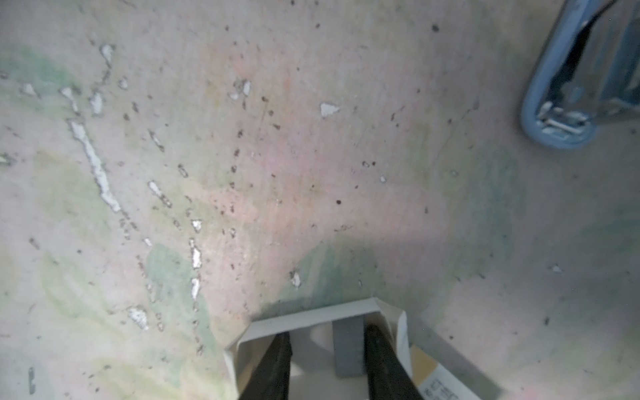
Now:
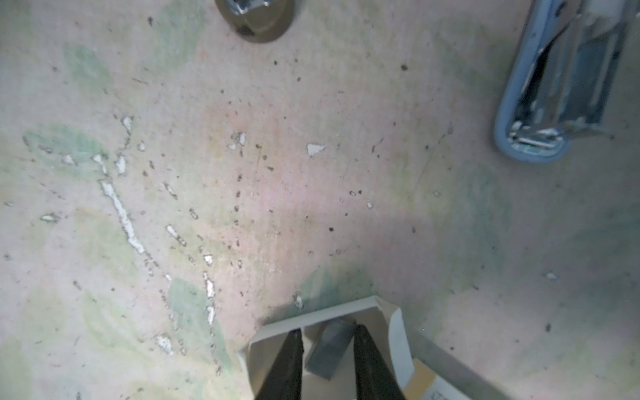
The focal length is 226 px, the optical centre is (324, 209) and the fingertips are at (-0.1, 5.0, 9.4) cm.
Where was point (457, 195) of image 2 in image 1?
[475, 177]
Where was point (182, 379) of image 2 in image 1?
[158, 357]
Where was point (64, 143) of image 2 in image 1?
[24, 68]
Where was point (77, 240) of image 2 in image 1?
[36, 190]
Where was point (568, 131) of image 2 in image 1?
[601, 114]
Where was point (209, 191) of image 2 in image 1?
[203, 145]
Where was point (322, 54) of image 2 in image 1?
[347, 0]
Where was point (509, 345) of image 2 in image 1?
[507, 336]
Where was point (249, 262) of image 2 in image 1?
[244, 231]
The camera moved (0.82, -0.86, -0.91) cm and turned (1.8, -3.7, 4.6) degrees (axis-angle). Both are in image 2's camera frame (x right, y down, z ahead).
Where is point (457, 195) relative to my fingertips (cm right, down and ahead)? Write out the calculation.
Same point in image 1: (475, 177)
Lens distortion: small
Corrected for the turn = (475, 177) rotated by (-1.8, 3.7, -4.6) degrees = (493, 170)
Parallax in x = 493 − 457 = 36 px
Pixels from centre = 493 − 324 = 169 px
Depth = (focal length × move right − pixels from centre × move ahead) ÷ parallax = (226 × 0.82 − 169 × (-0.91)) ÷ 36 = (185.32 − (-153.79)) ÷ 36 = 339.11 ÷ 36 = 9.4 cm
Right of the camera = (x − centre x) × depth ÷ focal length = (457 − 324) × 9.4 ÷ 226 = 5.5 cm
Down from the camera = (y − centre y) × depth ÷ focal length = (195 − 209) × 9.4 ÷ 226 = -0.6 cm
From the fingertips = (right, down, depth) − fingertips = (5.5, -0.6, 9.4) − (-0.1, 5.0, 9.4) = (5.6, -5.6, 0.0) cm
Between the fingers? no
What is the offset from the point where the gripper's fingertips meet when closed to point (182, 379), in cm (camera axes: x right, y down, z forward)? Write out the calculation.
Same point in image 1: (158, 357)
Lens distortion: small
Corrected for the turn = (158, 357) rotated by (-1.8, 3.7, -4.6) degrees = (188, 373)
Parallax in x = 188 − 182 = 6 px, too small to triangulate
Depth by eye ≈ 10.9 cm
Right of the camera ≈ -6.9 cm
Down from the camera ≈ 7.7 cm
From the fingertips = (right, down, depth) − fingertips = (-6.9, 7.7, 10.9) − (-0.1, 5.0, 9.4) = (-6.8, 2.7, 1.5) cm
Between the fingers? no
